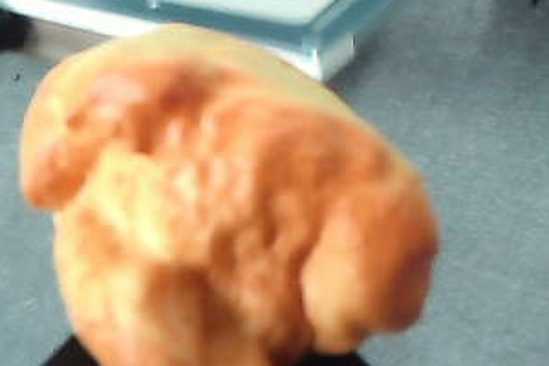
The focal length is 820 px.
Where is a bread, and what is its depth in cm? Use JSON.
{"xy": [244, 229], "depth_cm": 8.3}
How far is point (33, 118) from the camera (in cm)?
9.6
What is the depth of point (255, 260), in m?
0.083
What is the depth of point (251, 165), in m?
0.084
